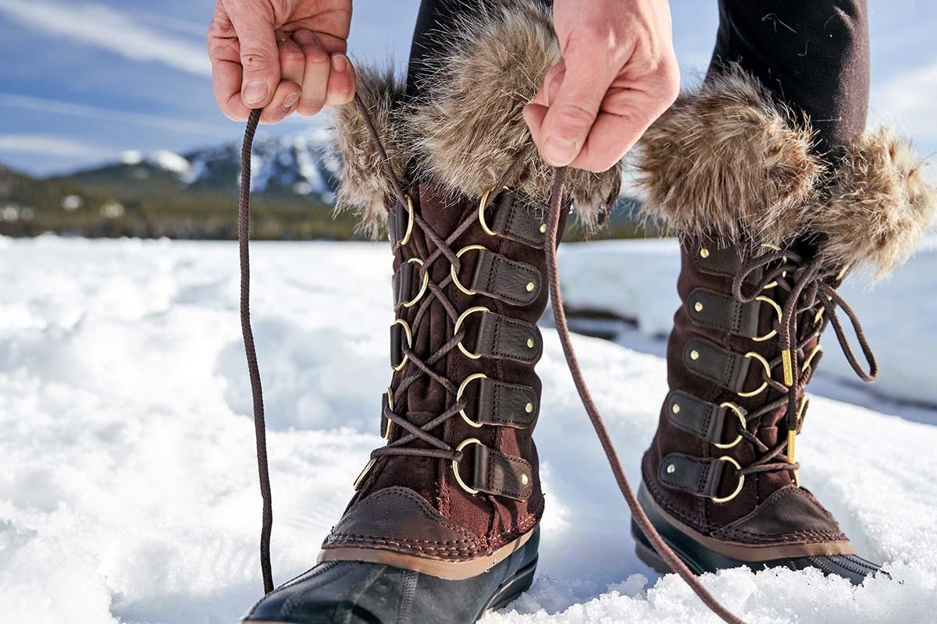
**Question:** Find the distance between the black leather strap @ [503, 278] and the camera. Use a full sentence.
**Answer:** The black leather strap @ [503, 278] has a depth from the camera of 500 mm.

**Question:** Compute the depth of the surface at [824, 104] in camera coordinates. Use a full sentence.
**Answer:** In camera coordinates, the surface at [824, 104] has a depth of 542 mm.

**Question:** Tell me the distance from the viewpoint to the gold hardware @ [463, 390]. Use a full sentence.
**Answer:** The distance from the camera to the gold hardware @ [463, 390] comes out to 499 mm.

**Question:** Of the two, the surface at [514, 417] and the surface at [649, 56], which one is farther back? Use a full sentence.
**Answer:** Out of the surface at [514, 417] and the surface at [649, 56], the one further from the camera is the surface at [514, 417].

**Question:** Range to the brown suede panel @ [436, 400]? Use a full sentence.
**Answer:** The estimated depth of the brown suede panel @ [436, 400] from the camera is 505 mm.

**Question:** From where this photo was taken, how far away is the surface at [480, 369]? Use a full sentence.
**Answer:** The estimated depth of the surface at [480, 369] from the camera is 506 mm.

